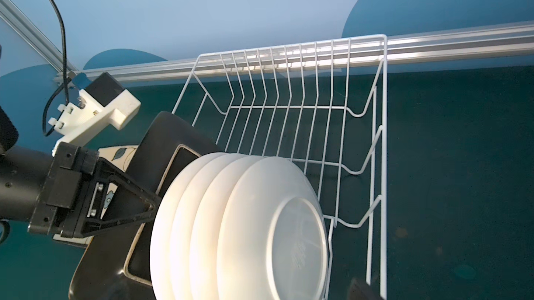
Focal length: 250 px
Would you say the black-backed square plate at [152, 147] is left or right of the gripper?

left

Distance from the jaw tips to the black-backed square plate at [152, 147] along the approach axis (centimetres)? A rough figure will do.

18

